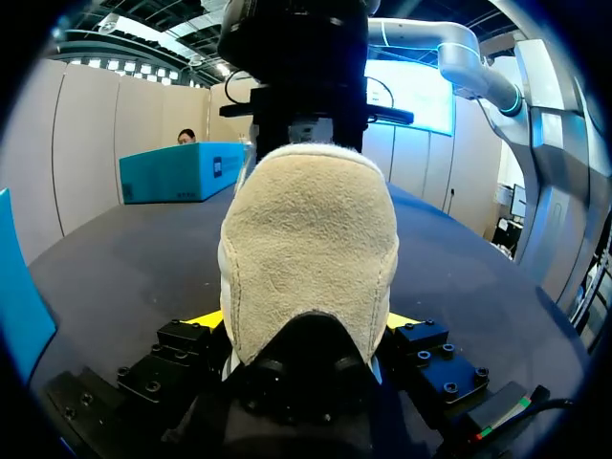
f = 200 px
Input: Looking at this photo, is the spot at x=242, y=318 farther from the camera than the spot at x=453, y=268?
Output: no
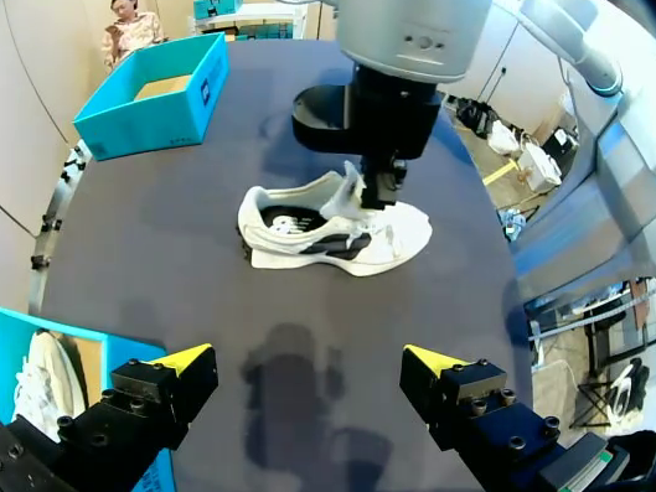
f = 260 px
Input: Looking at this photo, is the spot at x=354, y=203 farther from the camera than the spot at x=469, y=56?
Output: yes
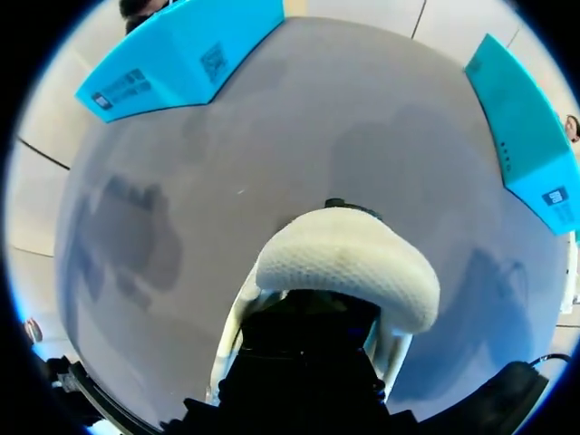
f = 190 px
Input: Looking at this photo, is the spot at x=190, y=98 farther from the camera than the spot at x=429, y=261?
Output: yes
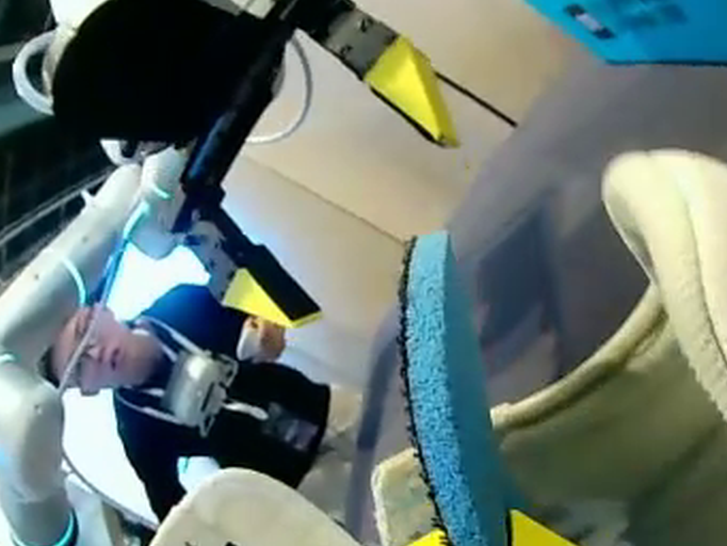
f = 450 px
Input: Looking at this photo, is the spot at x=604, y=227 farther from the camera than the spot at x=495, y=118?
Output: no
